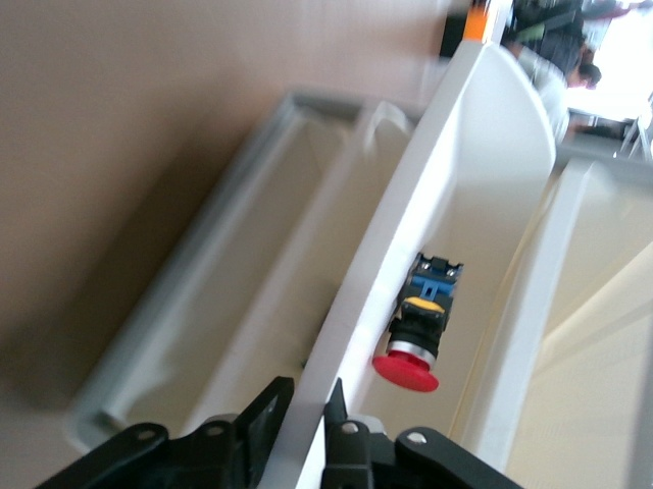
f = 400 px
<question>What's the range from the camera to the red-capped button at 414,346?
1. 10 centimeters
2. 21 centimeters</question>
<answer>2</answer>
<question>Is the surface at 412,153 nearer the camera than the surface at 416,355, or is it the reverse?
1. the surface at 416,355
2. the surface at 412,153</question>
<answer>2</answer>
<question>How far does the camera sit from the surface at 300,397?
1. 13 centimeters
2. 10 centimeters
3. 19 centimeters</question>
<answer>1</answer>
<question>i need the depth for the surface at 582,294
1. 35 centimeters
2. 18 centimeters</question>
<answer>1</answer>
